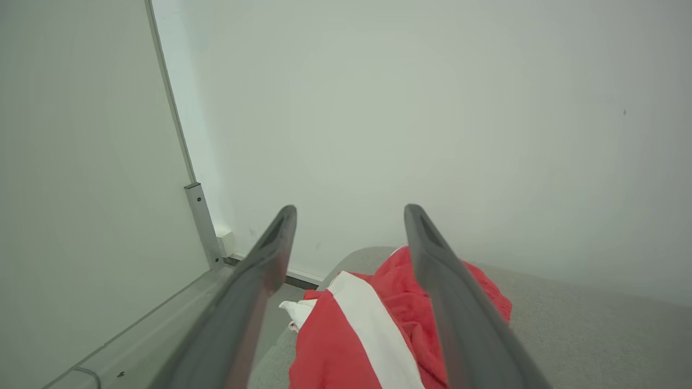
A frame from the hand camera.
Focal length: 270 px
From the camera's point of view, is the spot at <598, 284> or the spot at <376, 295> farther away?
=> The spot at <598, 284>
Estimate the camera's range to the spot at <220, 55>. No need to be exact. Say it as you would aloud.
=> Sixty-six centimetres
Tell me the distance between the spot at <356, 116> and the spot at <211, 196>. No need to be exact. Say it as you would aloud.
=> Fifty-eight centimetres
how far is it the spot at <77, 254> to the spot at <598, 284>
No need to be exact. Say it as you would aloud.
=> One hundred nine centimetres
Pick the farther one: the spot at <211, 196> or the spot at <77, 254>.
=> The spot at <211, 196>
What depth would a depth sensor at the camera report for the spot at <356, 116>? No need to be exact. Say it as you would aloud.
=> Fifty-seven centimetres
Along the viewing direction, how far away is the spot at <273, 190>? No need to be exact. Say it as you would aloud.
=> Seventy-four centimetres
